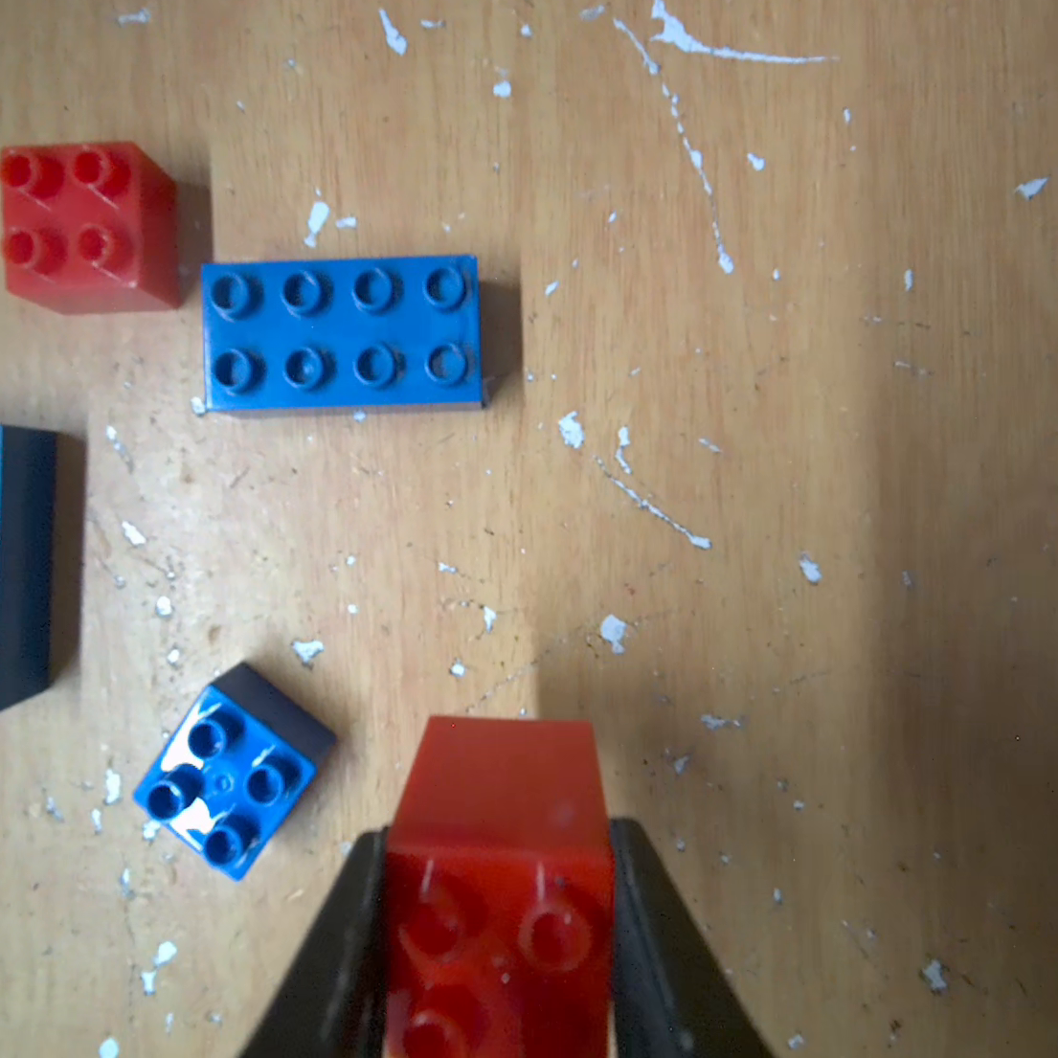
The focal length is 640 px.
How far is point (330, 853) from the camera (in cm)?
16.6
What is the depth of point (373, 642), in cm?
16.5
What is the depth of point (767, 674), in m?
0.16
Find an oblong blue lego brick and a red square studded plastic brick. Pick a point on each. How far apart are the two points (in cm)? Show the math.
Oblong blue lego brick: at (366, 330), depth ~ 14.5 cm
Red square studded plastic brick: at (500, 845), depth ~ 8.6 cm
Offset across the image ~ 8.3 cm
Depth offset = 14.5 - 8.6 = 5.9 cm
Straight-line distance = sqrt(offset across the image**2 + depth offset**2) = sqrt(8.3**2 + 5.9**2) = 10.2 cm
